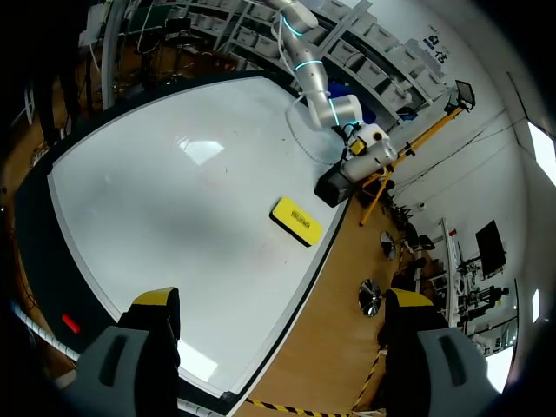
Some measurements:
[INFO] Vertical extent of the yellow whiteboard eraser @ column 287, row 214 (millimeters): 27
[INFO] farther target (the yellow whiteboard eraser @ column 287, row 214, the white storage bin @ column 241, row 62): white storage bin
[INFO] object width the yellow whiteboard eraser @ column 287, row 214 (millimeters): 55
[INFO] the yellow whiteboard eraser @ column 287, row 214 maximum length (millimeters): 111
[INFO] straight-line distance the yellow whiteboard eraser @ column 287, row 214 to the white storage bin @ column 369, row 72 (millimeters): 1818
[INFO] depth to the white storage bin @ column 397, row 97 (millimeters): 1268
